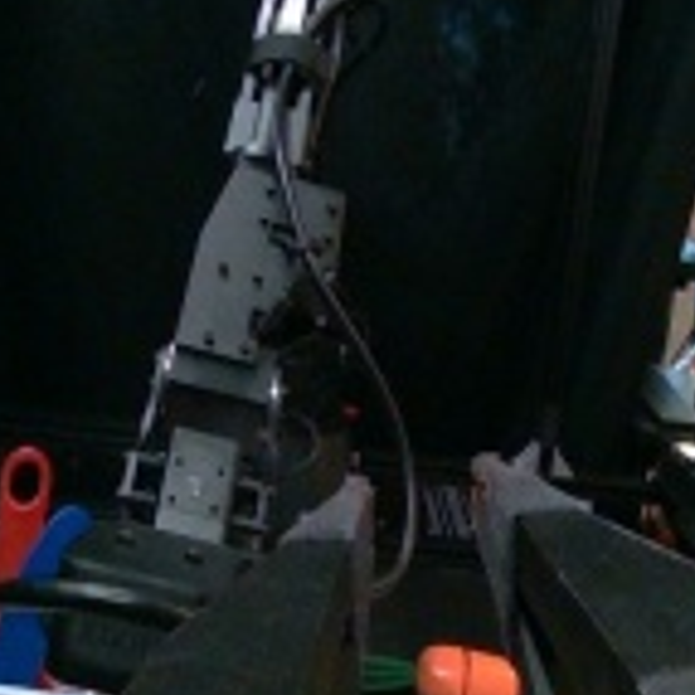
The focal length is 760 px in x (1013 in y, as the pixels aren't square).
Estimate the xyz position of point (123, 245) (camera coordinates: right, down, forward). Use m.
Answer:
(-0.267, -0.091, 0.939)

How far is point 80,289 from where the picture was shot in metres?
0.948

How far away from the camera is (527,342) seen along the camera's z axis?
967 millimetres

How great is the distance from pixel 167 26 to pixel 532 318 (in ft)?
1.675

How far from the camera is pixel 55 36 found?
2.934 feet

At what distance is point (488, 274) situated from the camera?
95.0 cm

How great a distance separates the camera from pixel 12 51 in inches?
35.30

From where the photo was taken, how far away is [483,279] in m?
0.951

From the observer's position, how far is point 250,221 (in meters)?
0.386

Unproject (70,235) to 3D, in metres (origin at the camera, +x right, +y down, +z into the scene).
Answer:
(-0.329, -0.100, 0.936)

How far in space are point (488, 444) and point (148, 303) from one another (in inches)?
17.77

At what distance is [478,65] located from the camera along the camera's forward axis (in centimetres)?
90.4

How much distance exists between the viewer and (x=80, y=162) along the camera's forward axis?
3.020 feet

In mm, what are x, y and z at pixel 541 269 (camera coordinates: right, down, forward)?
(247, -74, 949)

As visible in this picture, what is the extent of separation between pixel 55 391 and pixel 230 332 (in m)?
0.673
